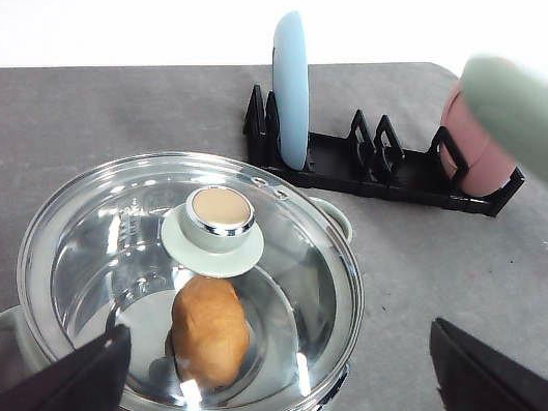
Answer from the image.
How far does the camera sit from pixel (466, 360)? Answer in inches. roughly 4.0 inches
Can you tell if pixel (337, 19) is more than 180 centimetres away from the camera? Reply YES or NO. NO
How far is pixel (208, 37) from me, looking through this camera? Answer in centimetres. roughly 82.4 centimetres
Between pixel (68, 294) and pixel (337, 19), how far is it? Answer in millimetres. roughly 770 millimetres
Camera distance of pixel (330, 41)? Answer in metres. roughly 0.967 metres
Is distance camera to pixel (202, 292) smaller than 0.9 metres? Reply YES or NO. YES
